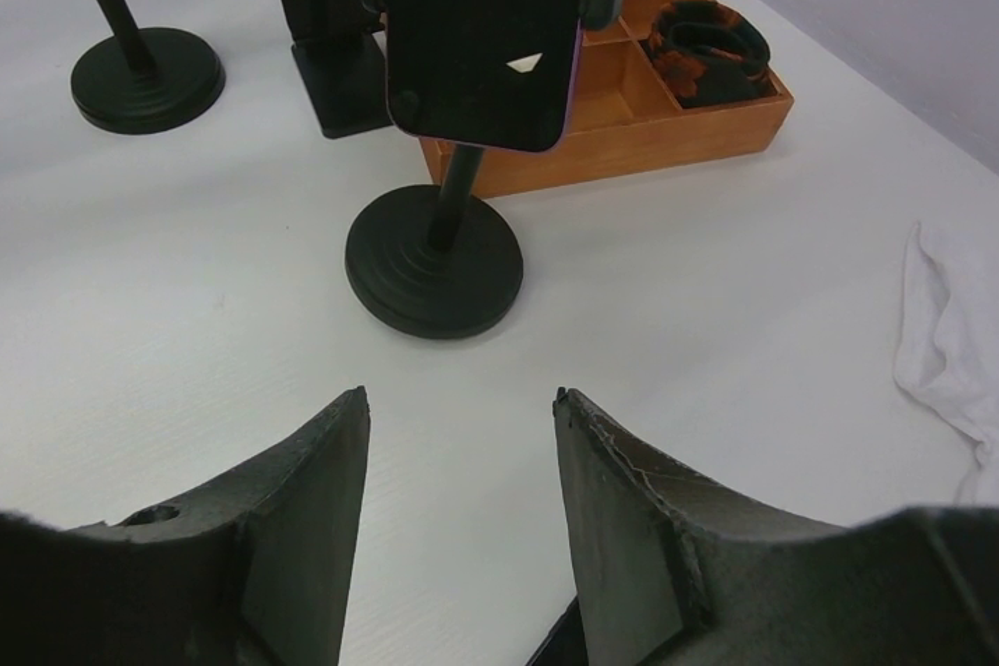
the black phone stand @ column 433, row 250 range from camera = 37.6 cm
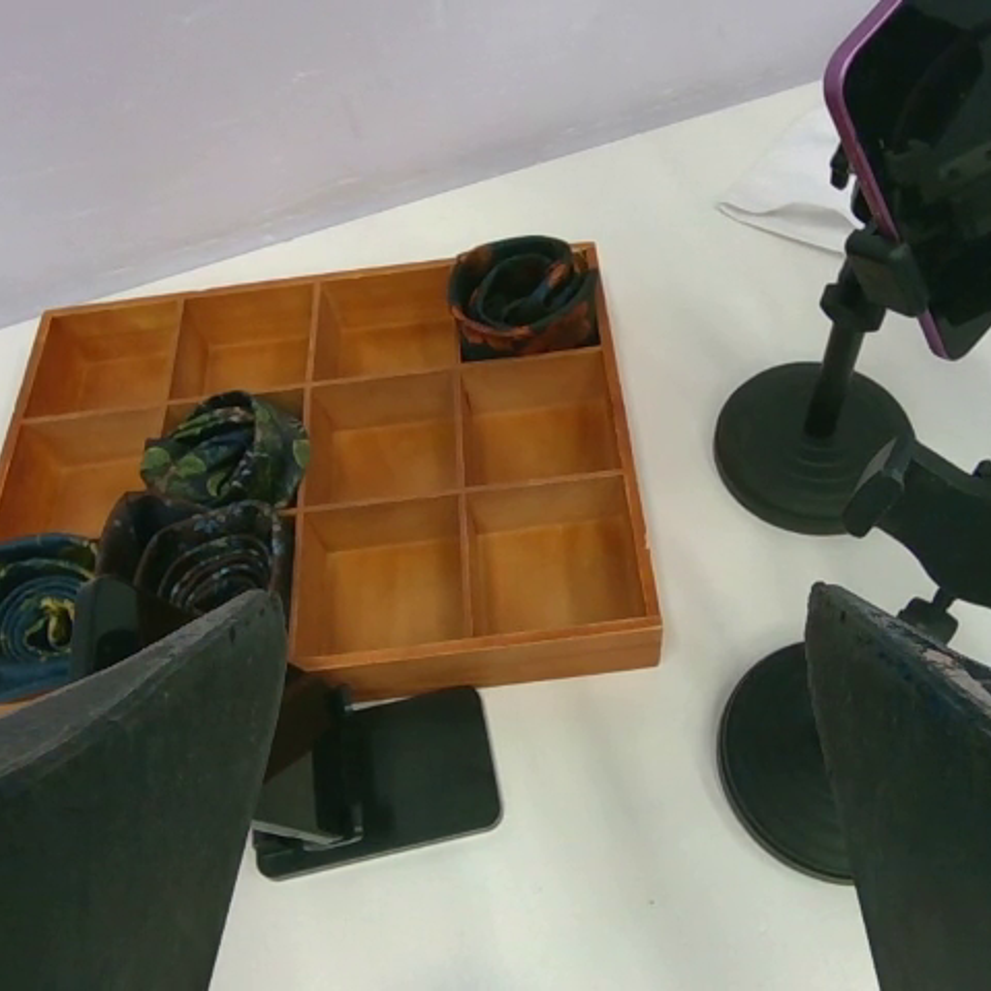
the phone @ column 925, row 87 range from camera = 28.2 cm
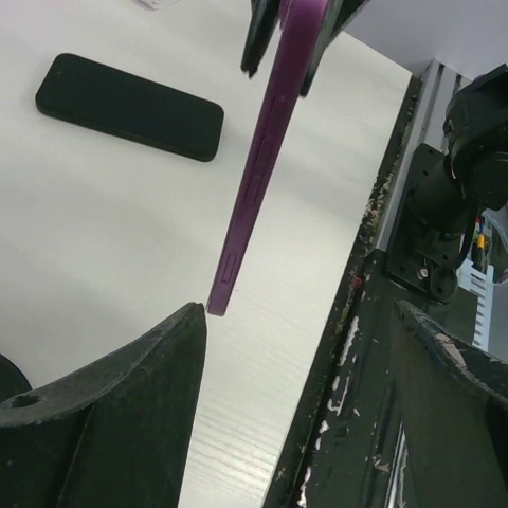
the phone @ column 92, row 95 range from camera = 38.0 cm
